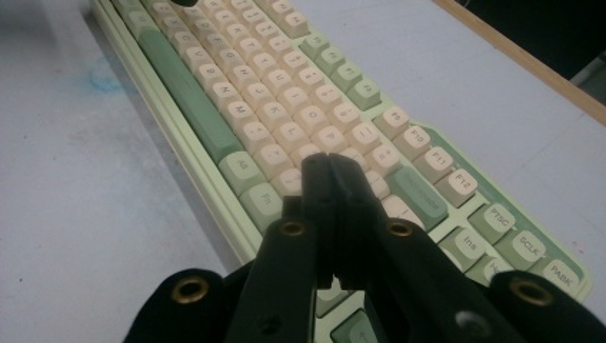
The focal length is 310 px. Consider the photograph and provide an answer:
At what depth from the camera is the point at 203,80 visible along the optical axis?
19.6 cm

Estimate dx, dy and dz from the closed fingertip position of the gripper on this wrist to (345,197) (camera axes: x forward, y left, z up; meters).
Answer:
(-0.030, -0.003, -0.001)

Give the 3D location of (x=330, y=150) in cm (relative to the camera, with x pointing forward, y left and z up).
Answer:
(18.4, -1.7, 1.2)

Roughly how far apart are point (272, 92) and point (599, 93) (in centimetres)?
162.4

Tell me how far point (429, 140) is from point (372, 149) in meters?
0.037

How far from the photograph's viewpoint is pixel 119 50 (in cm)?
21.7

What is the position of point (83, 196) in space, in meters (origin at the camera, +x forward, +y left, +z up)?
(0.166, 0.118, -0.014)

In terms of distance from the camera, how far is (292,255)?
6.5 centimetres

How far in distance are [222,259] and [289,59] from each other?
0.140 m

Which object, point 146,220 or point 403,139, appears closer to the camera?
point 146,220

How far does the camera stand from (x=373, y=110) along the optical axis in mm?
212

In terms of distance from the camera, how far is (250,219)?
0.517 ft

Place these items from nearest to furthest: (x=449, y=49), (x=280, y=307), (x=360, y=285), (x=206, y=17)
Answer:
(x=280, y=307)
(x=360, y=285)
(x=206, y=17)
(x=449, y=49)

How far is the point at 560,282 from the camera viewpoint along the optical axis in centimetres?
15.4

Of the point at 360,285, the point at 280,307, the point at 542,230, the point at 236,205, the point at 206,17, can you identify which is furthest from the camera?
the point at 206,17

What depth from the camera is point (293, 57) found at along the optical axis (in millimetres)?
218

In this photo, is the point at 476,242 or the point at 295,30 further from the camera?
the point at 295,30

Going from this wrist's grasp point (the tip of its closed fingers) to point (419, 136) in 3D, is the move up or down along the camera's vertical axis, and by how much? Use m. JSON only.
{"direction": "up", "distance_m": 0.028}

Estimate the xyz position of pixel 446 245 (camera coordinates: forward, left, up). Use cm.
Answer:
(16.0, -7.5, -3.8)

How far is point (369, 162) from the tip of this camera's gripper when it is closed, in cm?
7.9

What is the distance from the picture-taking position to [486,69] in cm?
34.0

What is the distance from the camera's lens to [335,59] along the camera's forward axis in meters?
0.222

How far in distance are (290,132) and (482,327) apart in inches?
5.82

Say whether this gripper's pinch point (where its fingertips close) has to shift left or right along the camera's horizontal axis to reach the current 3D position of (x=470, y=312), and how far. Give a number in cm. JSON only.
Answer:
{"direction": "right", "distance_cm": 1.9}

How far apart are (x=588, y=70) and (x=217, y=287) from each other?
172.6 centimetres

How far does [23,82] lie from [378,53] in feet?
0.939

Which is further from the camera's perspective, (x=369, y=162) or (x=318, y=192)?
(x=369, y=162)
